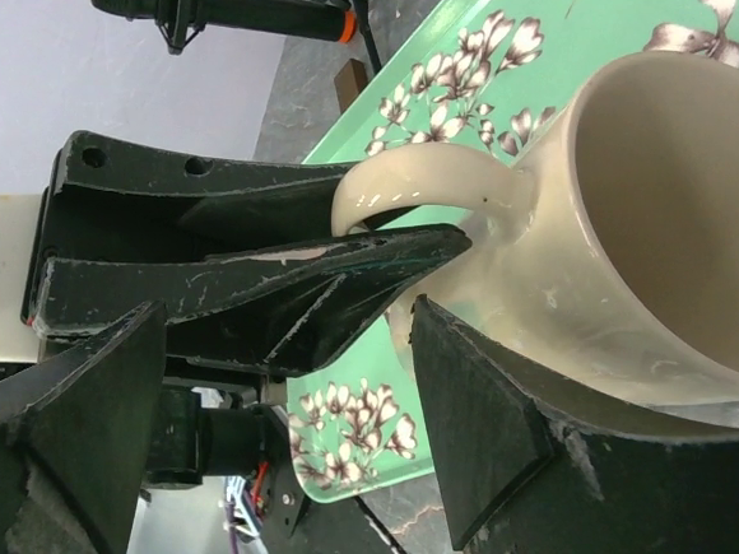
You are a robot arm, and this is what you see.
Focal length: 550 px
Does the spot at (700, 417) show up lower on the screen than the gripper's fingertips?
yes
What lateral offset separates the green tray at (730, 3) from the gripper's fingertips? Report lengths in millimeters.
right: 201
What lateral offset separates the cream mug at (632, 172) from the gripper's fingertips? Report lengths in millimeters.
right: 101
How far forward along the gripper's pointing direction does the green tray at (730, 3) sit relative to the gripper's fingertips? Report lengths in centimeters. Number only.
16.4
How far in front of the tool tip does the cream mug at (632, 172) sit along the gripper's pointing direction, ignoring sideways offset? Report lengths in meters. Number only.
0.037
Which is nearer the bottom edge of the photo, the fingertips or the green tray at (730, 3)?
the fingertips
